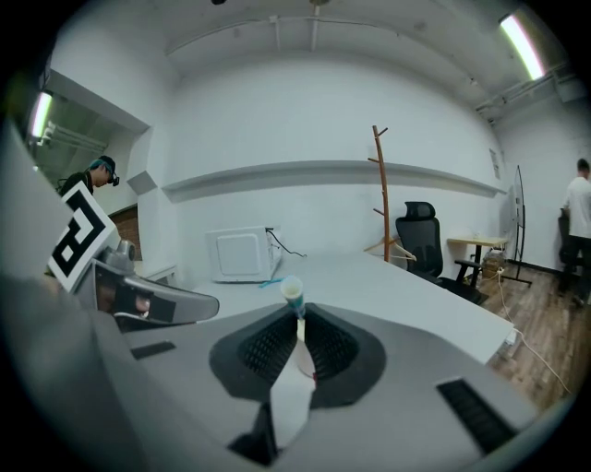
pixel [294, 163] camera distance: 1.025 m
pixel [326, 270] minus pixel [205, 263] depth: -0.453 m
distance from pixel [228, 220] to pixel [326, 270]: 0.933 m
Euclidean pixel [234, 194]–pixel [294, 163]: 0.579 m
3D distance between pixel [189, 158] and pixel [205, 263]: 0.992 m
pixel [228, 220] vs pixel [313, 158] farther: pixel [228, 220]
